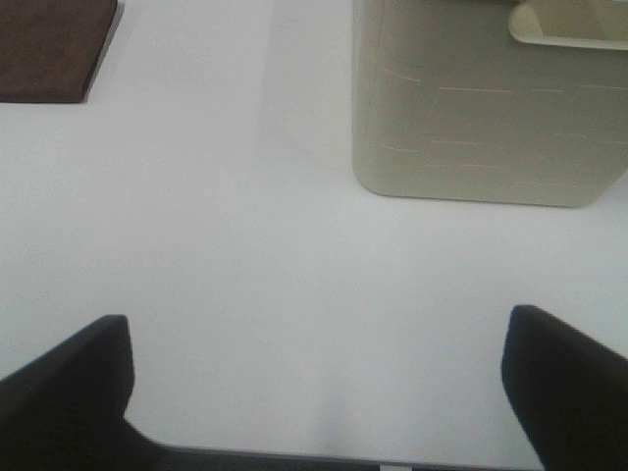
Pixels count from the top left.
I want to know how far the surface at 619,56 is from the surface at 209,287. [metres] Estimated: 0.298 metres.
Looking at this photo, what's the depth of the surface at 329,210? [metres] Roughly 0.415 metres from the viewpoint.
am i right that the surface at 209,287 is further from camera than the surface at 619,56
(Y/N) Y
Judging by depth only, is the surface at 589,244 nearer to the viewer than the surface at 92,420? (Y/N) N
